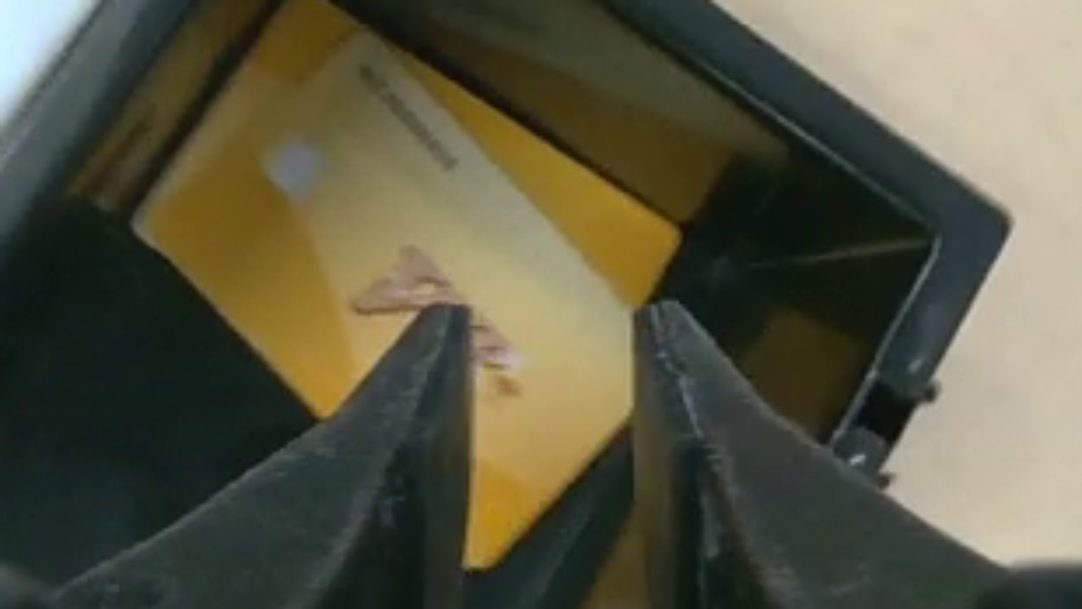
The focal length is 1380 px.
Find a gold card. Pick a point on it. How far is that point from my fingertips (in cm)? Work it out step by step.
Where the fingertips would meet: pixel (552, 329), depth ~ 15.0 cm
Gold card: pixel (348, 190), depth ~ 24.7 cm
Ahead = object depth - fingertip depth = 24.7 - 15.0 = 9.7 cm
Right of the fingertips ~ -3.7 cm
Down from the fingertips ~ -1.4 cm
Total distance = sqrt(ahead**2 + right**2 + down**2) = sqrt(9.7**2 + (-3.7)**2 + (-1.4)**2) = 10.5 cm
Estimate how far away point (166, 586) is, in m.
0.074
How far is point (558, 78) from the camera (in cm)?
22.7
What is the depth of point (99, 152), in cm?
17.1
